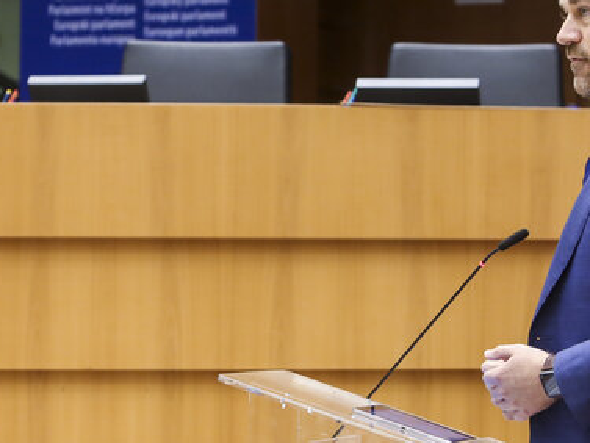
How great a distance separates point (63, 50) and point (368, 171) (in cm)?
646

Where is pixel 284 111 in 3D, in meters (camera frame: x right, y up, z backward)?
(-0.02, 0.23, -5.80)

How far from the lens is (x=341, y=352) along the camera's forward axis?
5719 millimetres

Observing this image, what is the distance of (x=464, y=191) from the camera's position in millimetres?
5756

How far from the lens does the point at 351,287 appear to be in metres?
5.74

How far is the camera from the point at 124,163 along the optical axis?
18.9ft

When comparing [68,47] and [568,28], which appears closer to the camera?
[568,28]

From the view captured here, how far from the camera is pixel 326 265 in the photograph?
5745 millimetres

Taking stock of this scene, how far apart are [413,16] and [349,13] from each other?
0.31 meters

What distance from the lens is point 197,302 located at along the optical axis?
5728 mm

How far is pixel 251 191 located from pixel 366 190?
0.25 meters

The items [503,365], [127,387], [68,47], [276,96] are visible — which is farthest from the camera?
[68,47]

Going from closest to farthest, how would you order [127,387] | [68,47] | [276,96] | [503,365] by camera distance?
[503,365] < [127,387] < [276,96] < [68,47]

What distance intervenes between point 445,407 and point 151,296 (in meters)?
0.66

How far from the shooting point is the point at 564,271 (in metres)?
3.40

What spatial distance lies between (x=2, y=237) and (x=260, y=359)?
0.60m

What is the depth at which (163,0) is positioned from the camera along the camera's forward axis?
39.2 feet

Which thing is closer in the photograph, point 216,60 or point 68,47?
point 216,60

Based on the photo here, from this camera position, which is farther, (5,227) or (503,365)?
(5,227)

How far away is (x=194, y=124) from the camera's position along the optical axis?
19.0 ft

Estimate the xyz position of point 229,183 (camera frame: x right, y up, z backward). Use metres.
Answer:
(-0.14, 0.08, -5.76)

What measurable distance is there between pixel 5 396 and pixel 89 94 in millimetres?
890

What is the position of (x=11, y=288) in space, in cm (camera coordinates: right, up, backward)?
(-60, -14, -573)
